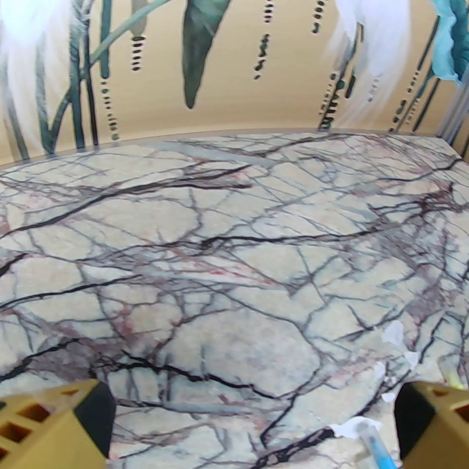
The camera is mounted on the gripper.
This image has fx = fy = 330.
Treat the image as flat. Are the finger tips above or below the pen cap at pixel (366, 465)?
Above.
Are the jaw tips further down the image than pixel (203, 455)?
No.
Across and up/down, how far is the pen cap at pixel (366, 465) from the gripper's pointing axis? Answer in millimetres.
Right by 104 mm, down by 191 mm.
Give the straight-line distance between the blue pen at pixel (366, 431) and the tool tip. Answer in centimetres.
21.9 cm.
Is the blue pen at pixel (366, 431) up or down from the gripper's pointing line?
Down.
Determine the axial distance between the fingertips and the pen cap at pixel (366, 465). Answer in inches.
1.7 in.
